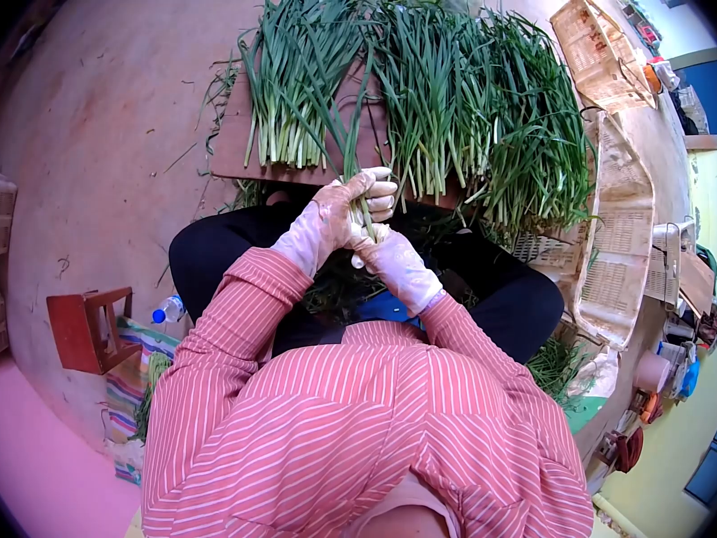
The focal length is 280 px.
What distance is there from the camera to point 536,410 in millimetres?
221

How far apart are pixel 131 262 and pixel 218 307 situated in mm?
759

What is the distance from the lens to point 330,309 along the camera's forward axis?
71.4 centimetres

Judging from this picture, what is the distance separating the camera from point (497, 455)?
0.491 ft

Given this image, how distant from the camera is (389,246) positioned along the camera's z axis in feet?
1.171

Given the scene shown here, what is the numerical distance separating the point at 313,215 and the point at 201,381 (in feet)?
0.721

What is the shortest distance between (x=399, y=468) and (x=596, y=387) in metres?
1.667

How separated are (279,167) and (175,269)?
21.9cm

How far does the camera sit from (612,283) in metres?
0.729

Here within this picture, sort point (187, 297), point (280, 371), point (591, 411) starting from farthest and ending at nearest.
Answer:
point (591, 411)
point (187, 297)
point (280, 371)

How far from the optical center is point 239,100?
0.377 meters

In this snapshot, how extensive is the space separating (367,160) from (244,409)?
0.389 metres

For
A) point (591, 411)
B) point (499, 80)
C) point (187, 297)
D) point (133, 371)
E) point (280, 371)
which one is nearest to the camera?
point (280, 371)

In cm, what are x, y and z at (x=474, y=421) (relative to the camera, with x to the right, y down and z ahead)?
(9.0, 11.8, 17.6)

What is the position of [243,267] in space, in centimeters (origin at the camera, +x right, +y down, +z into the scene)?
(-13.4, -0.2, 30.1)

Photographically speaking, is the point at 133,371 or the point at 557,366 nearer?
the point at 133,371

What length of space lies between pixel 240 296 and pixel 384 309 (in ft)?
1.187

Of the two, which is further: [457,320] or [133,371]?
[133,371]

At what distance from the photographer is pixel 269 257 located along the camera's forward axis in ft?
1.015

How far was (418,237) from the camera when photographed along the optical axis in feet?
2.478

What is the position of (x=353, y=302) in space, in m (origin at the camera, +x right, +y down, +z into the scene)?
(-0.012, 0.084, 0.696)

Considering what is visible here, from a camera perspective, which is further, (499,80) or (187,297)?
(499,80)

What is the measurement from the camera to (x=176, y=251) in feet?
1.013
